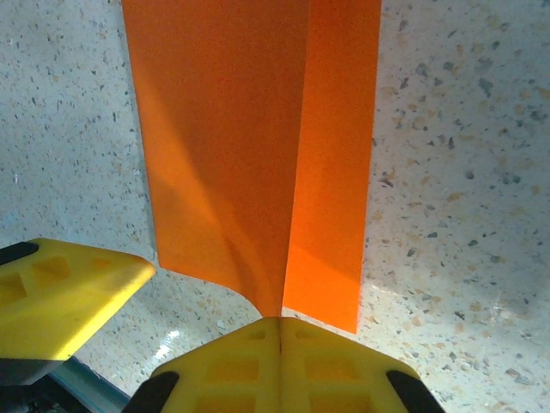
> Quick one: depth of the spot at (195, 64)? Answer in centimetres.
11.9 cm
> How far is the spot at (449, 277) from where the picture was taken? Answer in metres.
0.095 m
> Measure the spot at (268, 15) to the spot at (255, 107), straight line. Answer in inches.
1.1 in
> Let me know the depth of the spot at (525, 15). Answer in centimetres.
7.1 cm
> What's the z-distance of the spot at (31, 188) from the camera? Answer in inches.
8.7 in
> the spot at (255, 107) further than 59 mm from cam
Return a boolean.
True
